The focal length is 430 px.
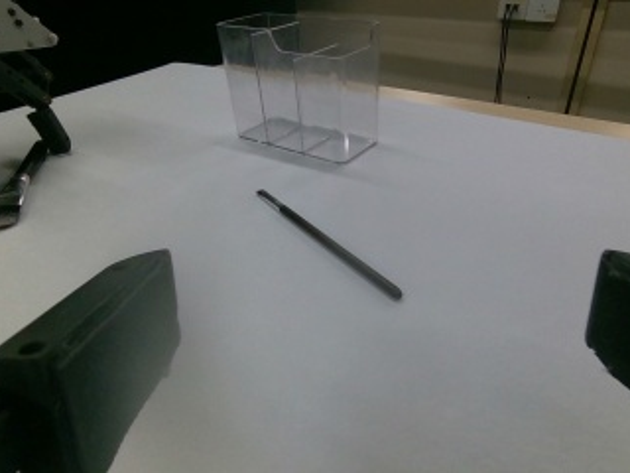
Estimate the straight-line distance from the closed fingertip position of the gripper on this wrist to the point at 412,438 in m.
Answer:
0.088

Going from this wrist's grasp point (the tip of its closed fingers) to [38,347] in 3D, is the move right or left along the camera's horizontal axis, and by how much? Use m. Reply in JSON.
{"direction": "left", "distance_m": 0.054}

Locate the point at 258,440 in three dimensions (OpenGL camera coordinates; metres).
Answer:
(-0.021, -0.079, -0.167)

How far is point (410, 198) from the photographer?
0.989 ft

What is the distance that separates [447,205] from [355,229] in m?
0.069

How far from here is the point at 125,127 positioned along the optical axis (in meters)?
0.462

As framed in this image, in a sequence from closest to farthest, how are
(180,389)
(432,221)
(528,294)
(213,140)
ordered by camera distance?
1. (180,389)
2. (528,294)
3. (432,221)
4. (213,140)

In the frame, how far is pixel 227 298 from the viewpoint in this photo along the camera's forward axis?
233mm

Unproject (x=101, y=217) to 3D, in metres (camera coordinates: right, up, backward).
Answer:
(-0.151, 0.013, -0.313)

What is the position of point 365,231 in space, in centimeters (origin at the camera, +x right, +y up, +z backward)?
(3.3, 0.3, -27.3)

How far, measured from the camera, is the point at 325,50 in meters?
0.362

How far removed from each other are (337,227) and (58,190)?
0.234m

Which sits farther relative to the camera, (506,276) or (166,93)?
(166,93)

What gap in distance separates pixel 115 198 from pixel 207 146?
102 millimetres

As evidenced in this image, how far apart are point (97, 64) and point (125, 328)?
100.8 centimetres

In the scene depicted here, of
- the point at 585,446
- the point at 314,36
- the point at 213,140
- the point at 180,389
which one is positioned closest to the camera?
the point at 585,446

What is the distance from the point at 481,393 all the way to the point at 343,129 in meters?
0.224

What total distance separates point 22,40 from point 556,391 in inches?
16.46

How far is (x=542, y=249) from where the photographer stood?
24.3 cm

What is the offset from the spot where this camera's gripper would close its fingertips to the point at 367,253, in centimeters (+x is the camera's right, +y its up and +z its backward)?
(1.5, -0.4, -14.4)

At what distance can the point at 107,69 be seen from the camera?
3.048ft

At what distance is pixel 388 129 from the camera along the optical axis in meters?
0.405

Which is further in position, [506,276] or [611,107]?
[611,107]

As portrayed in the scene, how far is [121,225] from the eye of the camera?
303 millimetres

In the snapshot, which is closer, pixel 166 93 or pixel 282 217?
pixel 282 217

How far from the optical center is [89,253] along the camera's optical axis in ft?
0.917

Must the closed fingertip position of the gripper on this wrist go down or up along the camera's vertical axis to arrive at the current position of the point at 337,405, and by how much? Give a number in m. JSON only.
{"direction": "down", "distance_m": 0.063}
